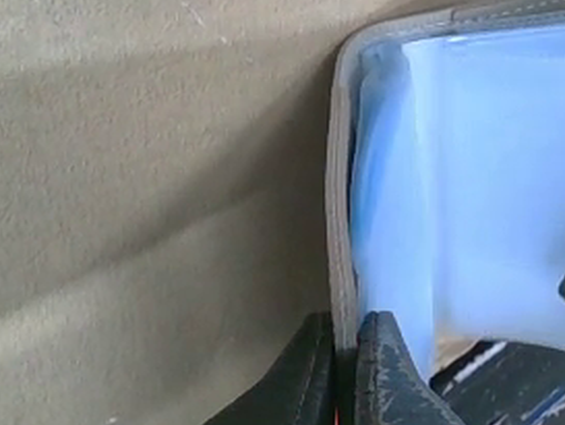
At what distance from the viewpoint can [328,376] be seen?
0.356ft

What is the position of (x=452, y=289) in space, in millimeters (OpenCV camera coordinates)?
(45, 20, 209)

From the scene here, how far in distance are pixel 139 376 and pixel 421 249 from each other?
7.0 centimetres

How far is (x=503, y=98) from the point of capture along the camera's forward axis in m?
0.181

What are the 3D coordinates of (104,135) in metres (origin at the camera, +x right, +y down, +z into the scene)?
(-0.031, -0.013, 0.146)

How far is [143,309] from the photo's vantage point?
0.559ft

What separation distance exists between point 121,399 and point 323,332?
6.6 centimetres

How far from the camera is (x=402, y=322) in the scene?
18.6 centimetres

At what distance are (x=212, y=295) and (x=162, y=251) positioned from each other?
0.020 m

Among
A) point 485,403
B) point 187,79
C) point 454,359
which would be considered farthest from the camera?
point 485,403

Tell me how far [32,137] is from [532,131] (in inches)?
4.30

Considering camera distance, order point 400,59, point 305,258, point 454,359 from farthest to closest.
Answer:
point 454,359 > point 305,258 > point 400,59

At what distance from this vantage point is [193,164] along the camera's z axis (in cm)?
16.2

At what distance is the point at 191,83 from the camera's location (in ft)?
0.501

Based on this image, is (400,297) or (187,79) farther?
(400,297)

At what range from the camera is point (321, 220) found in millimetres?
196

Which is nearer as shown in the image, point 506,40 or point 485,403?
point 506,40

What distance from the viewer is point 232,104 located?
0.530 feet

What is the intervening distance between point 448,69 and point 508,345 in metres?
0.149

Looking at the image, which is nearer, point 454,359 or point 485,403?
point 454,359

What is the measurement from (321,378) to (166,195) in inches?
2.51

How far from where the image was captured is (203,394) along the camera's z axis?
0.196m

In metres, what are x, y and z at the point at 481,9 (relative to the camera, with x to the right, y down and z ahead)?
(0.047, -0.048, 0.184)
